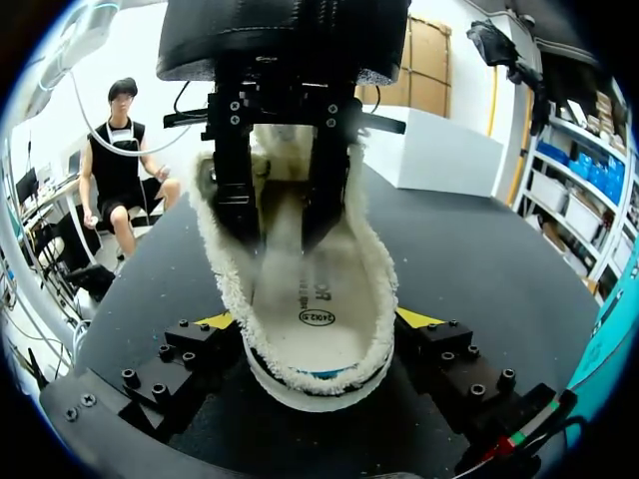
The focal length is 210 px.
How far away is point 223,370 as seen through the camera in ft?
0.241

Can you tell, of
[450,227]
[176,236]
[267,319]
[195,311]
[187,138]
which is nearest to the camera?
[267,319]

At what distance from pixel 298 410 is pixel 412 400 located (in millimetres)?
62

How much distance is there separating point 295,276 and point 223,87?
11.2 centimetres

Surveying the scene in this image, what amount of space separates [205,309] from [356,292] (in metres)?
0.102

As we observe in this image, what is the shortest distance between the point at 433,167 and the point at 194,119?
0.371m

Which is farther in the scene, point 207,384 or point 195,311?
point 195,311

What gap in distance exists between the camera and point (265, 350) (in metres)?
0.072

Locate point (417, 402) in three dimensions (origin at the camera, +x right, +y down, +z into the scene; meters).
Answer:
(0.053, 0.090, 0.079)

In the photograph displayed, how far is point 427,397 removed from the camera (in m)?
0.081

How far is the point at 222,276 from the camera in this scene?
0.088 meters

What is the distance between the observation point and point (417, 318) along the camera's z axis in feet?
0.292

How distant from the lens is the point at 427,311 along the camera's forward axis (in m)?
0.134

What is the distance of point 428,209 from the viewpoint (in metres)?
0.285

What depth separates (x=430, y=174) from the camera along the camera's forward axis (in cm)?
33.7

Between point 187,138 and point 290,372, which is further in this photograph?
point 187,138

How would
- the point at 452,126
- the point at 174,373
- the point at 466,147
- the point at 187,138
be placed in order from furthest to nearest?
the point at 187,138
the point at 466,147
the point at 452,126
the point at 174,373

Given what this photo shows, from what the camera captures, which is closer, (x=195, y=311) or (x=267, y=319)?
(x=267, y=319)

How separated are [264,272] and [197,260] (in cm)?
8.6

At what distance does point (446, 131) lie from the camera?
0.952 ft

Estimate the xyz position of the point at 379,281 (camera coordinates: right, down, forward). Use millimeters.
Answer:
(27, 21, 95)

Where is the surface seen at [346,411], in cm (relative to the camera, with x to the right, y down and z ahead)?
(1.3, 8.8, 7.9)

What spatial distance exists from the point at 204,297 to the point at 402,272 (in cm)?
16.0
